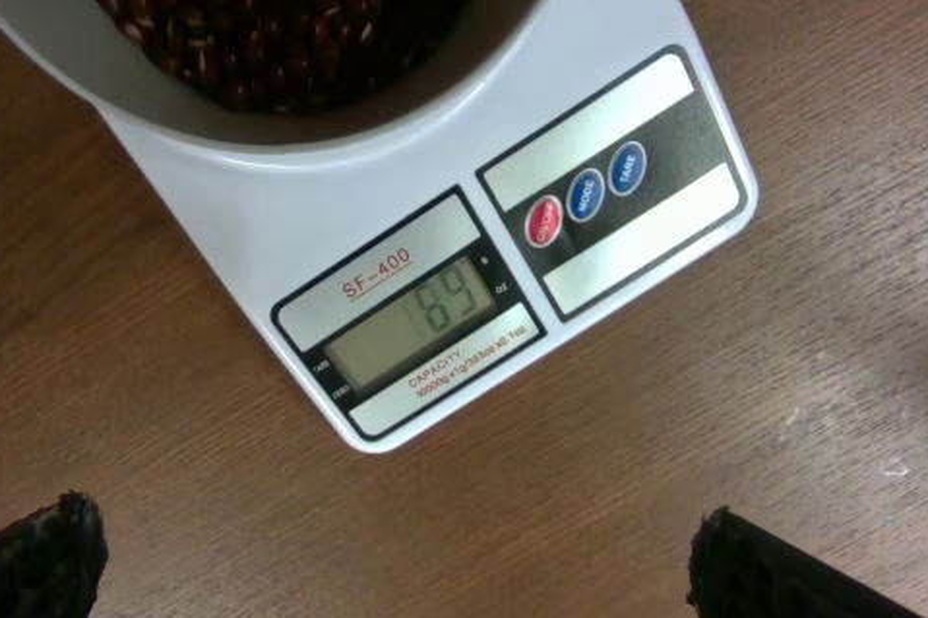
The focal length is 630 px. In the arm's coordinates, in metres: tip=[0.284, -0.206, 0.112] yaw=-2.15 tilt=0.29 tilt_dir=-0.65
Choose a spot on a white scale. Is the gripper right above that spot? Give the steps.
White scale: at (429, 241)
Going straight down, the gripper lands at: (399, 370)
Offset right in the picture ≈ 0.008 m
Offset up in the picture ≈ 0.041 m
Picture right, in the arm's axes = (cos(yaw), sin(yaw)) = (cos(-2.15), sin(-2.15)) = (-0.547, -0.837)
Picture up, in the arm's axes = (-sin(yaw), cos(yaw)) = (0.837, -0.547)
Move = offset right * picture right + offset up * picture up = 0.008 * (-0.547, -0.837) + 0.041 * (0.837, -0.547) = (0.030, -0.029) m
Target = tip + move = (0.284, -0.206) + (0.030, -0.029) = (0.314, -0.235) m
Length of the move = sqrt(0.030^2 + (-0.029)^2) = 0.042 m
Lined up (within 0.02 m)? 0.042 >= 0.02, so no
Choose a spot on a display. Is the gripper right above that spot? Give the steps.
Display: at (444, 305)
Going straight down, the gripper lands at: (399, 370)
Offset right in the picture ≈ 0.014 m
Offset up in the picture ≈ 0.021 m
Picture right, in the arm's axes = (cos(yaw), sin(yaw)) = (cos(-2.15), sin(-2.15)) = (-0.547, -0.837)
Picture up, in the arm's axes = (-sin(yaw), cos(yaw)) = (0.837, -0.547)
Move = offset right * picture right + offset up * picture up = 0.014 * (-0.547, -0.837) + 0.021 * (0.837, -0.547) = (0.010, -0.023) m
Target = tip + move = (0.284, -0.206) + (0.010, -0.023) = (0.294, -0.229) m
Length of the move = sqrt(0.010^2 + (-0.023)^2) = 0.025 m
Lined up (within 0.02 m)? 0.025 >= 0.02, so no
